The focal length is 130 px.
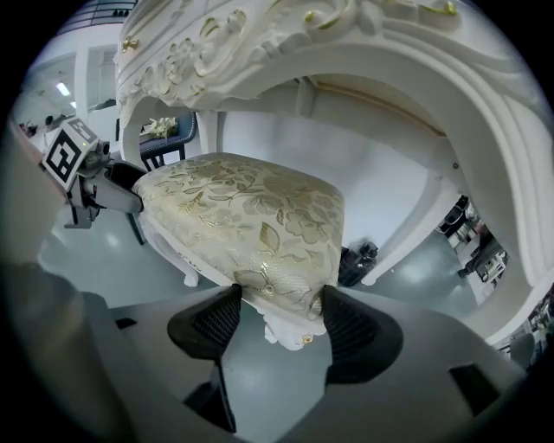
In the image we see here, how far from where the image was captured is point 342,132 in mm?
338

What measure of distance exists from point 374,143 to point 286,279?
457 millimetres

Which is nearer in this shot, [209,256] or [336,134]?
[209,256]

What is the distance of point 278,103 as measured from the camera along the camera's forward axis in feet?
1.186

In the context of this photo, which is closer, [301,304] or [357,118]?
[301,304]

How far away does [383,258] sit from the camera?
40.5cm

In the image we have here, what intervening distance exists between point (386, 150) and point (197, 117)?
0.725 meters

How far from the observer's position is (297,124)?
1.263 feet

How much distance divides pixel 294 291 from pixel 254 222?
58 mm

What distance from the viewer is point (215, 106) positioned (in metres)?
0.382

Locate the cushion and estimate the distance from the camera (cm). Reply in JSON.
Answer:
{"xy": [252, 213], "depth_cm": 10.6}

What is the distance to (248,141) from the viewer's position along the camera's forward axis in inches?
20.09

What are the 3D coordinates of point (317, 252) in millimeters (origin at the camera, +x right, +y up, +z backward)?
(29, -24, -97)

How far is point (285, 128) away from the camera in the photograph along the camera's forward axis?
412mm

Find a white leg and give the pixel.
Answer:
[290,329]

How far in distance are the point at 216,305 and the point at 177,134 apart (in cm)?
82.9

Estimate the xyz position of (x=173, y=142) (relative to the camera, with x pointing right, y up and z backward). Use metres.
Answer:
(-0.462, 0.347, -0.423)

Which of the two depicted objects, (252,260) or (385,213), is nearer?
(252,260)

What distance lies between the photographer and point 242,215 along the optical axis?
0.104m
